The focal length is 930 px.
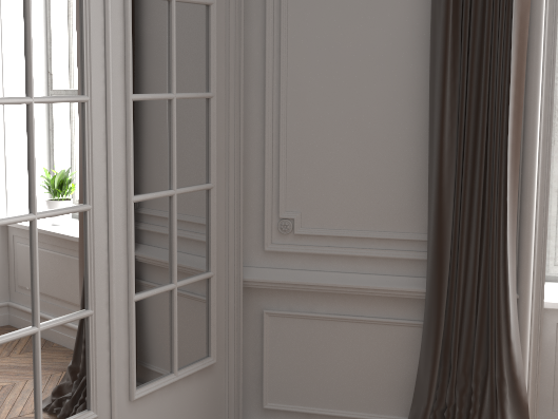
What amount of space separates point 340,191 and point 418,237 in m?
0.34

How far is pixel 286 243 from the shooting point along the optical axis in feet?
12.1

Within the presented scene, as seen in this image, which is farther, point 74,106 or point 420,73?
point 420,73

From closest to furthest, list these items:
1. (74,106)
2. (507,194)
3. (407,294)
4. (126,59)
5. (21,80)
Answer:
(21,80) → (74,106) → (126,59) → (507,194) → (407,294)

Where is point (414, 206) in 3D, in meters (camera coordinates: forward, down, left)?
(3.57, -0.01, -0.50)

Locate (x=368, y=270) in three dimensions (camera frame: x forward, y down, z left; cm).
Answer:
(364, 24, -34)

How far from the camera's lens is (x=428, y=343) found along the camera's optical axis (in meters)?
3.51

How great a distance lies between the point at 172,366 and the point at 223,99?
100 centimetres

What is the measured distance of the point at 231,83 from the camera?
350 cm

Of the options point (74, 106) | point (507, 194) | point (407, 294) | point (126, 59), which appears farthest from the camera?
point (407, 294)

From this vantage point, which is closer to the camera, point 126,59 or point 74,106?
point 74,106

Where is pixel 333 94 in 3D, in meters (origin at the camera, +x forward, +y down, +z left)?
(3.58, -0.44, -0.21)

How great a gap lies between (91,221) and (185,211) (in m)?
0.53

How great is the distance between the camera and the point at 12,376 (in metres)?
2.61

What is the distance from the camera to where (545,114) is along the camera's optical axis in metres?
3.40

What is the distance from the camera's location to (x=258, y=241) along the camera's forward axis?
12.2ft

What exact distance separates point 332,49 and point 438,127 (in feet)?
1.67

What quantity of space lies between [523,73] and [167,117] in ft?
4.04

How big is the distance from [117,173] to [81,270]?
0.34 meters

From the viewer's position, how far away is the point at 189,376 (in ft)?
11.2

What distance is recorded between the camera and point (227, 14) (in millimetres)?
3449

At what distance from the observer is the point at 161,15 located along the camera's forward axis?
3111 millimetres

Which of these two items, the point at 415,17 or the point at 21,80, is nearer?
the point at 21,80
